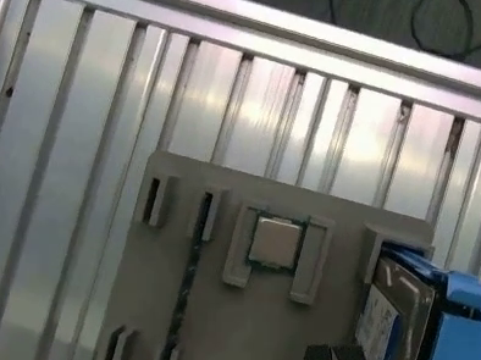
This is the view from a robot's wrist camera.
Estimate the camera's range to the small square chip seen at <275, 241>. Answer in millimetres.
329 mm or so.
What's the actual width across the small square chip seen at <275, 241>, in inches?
I'd estimate 1.2 in.
